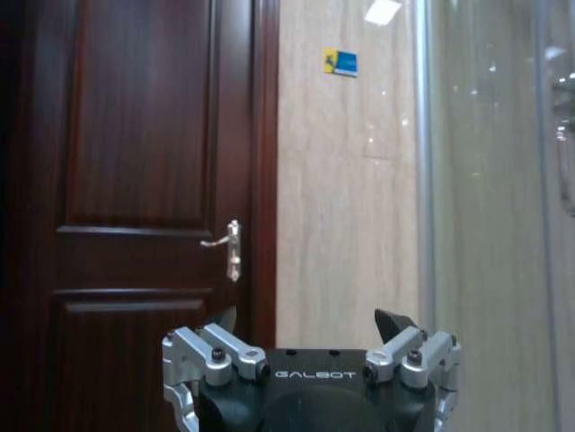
Operator: More than 68 cm between the camera and the surface at (294, 337)? Return a boolean.
Robot: true
Operator: What is the Euclidean distance between the surface at (437, 74) and the surface at (358, 100)? I need it in centimeters. Digits only.
Robot: 30.3
Operator: How much farther off is the surface at (437, 74) than the surface at (275, 139)? I need it in centimeters. Digits only.
Robot: 14.0
Operator: What is the depth value of the surface at (379, 42)? I need it in centimeters. Digits only.
Robot: 106.9
Operator: In three-dimensional space, how far apart are the surface at (379, 42) and the surface at (275, 139)? I need it in centimeters. Digits only.
Robot: 49.8
Operator: What's the range from the camera to the surface at (358, 100)? I need it in centimeters. Digits only.
Robot: 102.7
Operator: Depth estimate for the surface at (249, 29), please. I need it in centimeters. Digits only.
Robot: 103.5
Operator: How far does the surface at (368, 341) lie from the point of view of this shot? I need it in centimeters. Digits only.
Robot: 95.6
